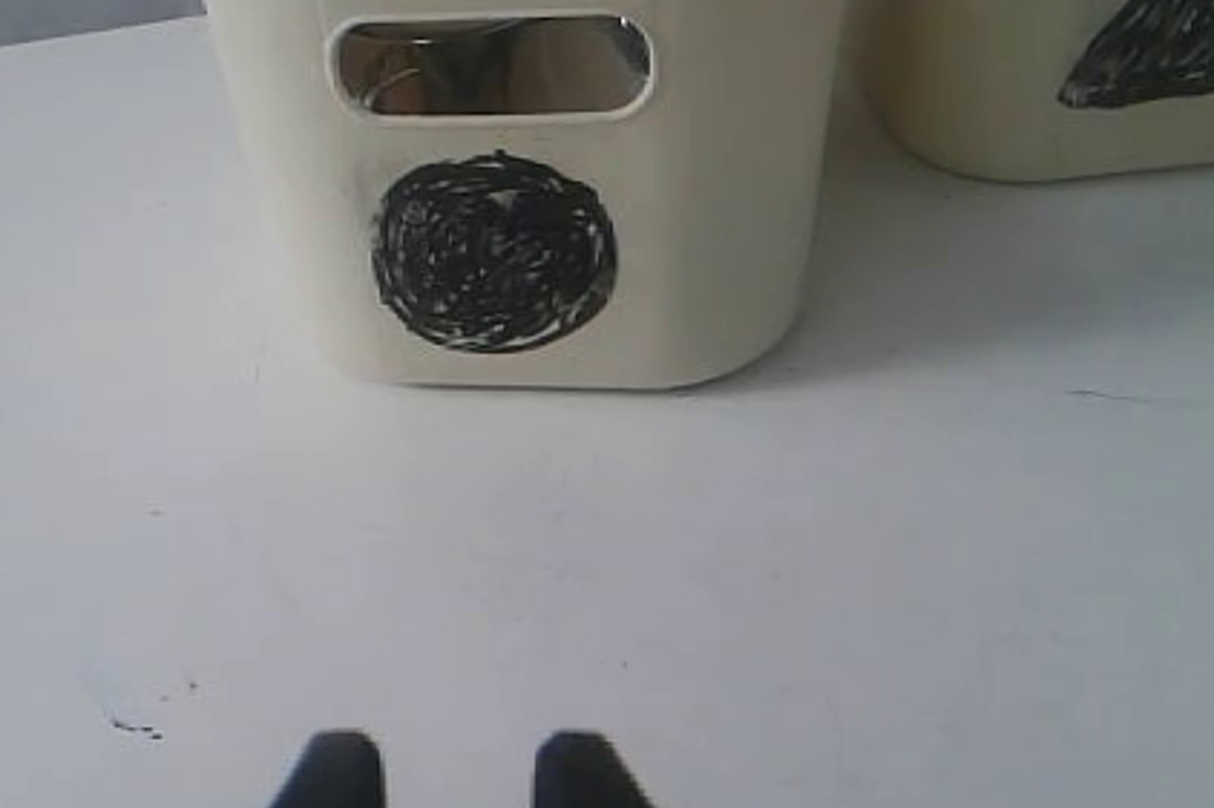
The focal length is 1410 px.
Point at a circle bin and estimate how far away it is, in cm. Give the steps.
Location: (611, 234)
Opposite edges: (234, 109), (827, 109)
Size in the image = 827 - 234 = 593 px
Real size ≈ 16.0 cm
Distance from the camera = focal length × real size / size in the image = 1410 × 16.0 / 593 = 38.0 cm
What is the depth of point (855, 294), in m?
0.471
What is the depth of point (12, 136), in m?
0.642
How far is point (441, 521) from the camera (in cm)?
40.2
